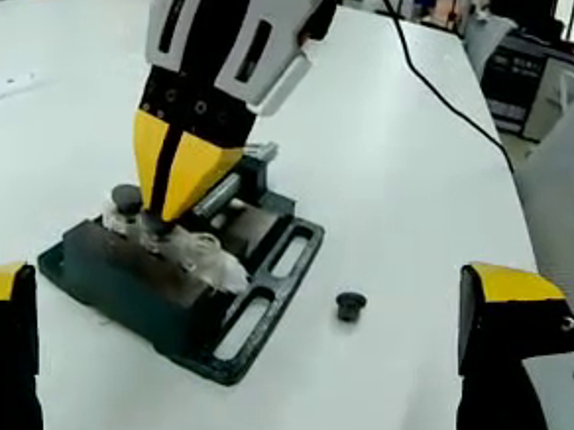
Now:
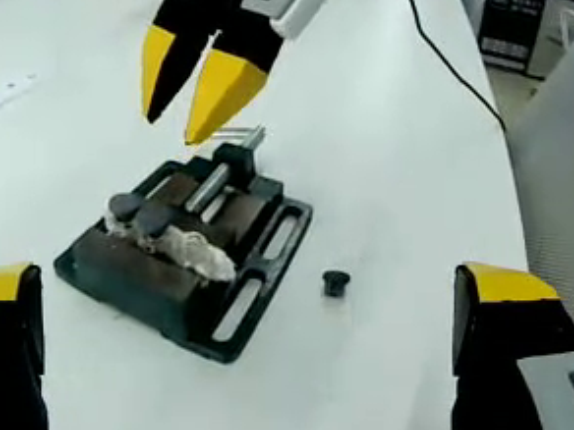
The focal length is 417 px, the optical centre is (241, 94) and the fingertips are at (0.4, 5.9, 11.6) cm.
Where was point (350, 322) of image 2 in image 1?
[359, 345]
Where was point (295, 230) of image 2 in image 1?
[306, 251]
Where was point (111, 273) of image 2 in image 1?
[104, 273]
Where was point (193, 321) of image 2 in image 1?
[193, 334]
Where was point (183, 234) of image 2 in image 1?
[192, 235]
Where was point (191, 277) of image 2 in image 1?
[198, 283]
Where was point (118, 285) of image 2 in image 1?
[110, 287]
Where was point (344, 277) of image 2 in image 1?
[361, 300]
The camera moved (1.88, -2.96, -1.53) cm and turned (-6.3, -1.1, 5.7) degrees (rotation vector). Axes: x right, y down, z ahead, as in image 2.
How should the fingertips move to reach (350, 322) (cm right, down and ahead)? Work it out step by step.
Same point in image 1: (359, 345)
Lens distortion: too large to triangulate
Estimated depth ~ 23.6 cm
Right of the camera ~ 7.1 cm
Down from the camera ~ 14.9 cm
Offset = (right, down, depth) - fingertips = (7.1, 14.9, 23.6) - (0.4, 5.9, 11.6) = (6.7, 9.0, 12.0) cm
Would closing now pinch that exact spot? no
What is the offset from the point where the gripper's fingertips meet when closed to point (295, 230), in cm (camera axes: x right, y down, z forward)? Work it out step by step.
Same point in image 1: (306, 251)
Lens distortion: small
Without the rotation = (306, 251) rotated by (6.3, 1.1, -5.7) degrees = (325, 194)
Parallax in y = 194 - 230 = -36 px
Pixels from centre = 194 - 94 = 100 px
Depth = (focal length * move down - pixels from centre * move ahead) / parallax = (417 * (-2.96) - 100 * (-1.53)) / (-36) = (-1234.32 - (-153)) / (-36) = -1081.32 / (-36) = 30.0 cm
Right of the camera ~ 4.1 cm
Down from the camera ~ 10.3 cm
Offset = (right, down, depth) - fingertips = (4.1, 10.3, 30.0) - (0.4, 5.9, 11.6) = (3.7, 4.4, 18.4) cm
Would closing now pinch that exact spot? no
